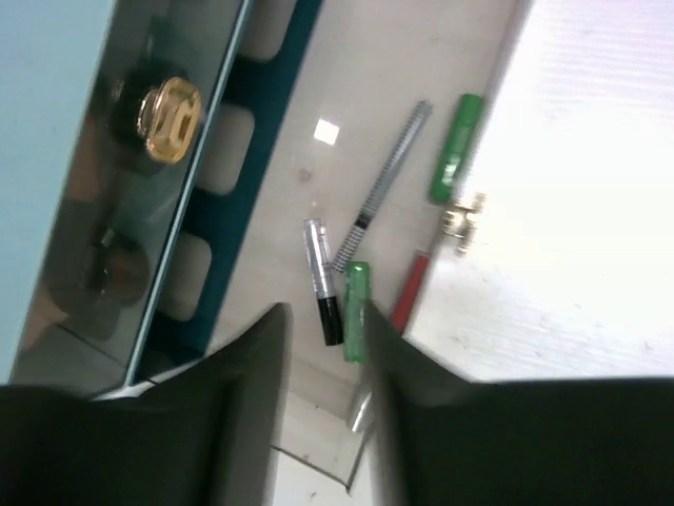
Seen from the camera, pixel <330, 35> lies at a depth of 12.3 in.
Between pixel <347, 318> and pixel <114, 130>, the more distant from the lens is pixel <347, 318>.
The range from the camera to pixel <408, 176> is 11.5 in.
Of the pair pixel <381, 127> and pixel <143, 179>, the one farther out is pixel <381, 127>.
